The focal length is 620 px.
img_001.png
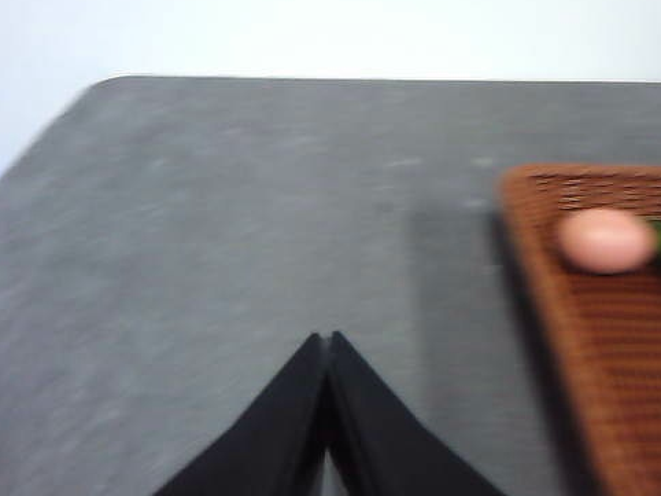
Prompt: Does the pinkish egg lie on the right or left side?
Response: right

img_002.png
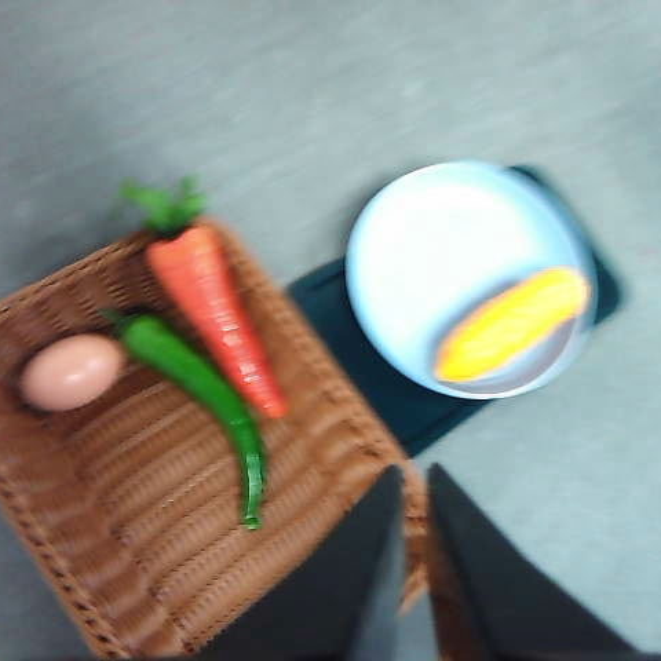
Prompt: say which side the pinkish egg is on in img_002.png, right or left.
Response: left

